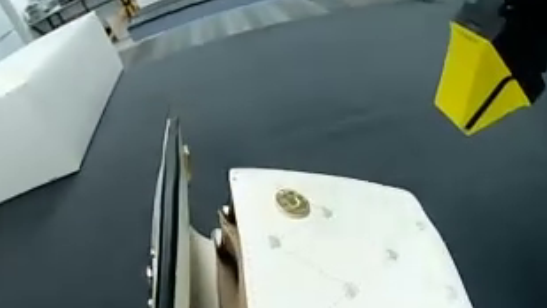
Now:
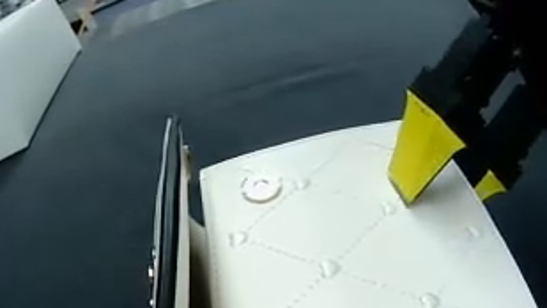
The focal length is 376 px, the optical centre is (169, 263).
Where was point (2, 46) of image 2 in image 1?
[52, 65]
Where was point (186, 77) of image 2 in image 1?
[233, 111]
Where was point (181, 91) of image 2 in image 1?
[229, 126]
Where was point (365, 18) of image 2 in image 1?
[400, 59]
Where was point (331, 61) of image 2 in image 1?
[370, 105]
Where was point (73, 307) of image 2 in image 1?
out of view
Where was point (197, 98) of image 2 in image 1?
[245, 135]
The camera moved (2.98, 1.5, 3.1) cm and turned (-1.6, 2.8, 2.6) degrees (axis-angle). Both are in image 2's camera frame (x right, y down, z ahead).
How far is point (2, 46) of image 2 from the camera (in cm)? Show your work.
Same point in image 1: (52, 65)
Lens distortion: too large to triangulate
Depth by eye: about 41.3 cm
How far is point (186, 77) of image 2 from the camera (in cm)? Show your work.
Same point in image 1: (233, 111)
Lens distortion: too large to triangulate
Depth by eye: about 40.2 cm
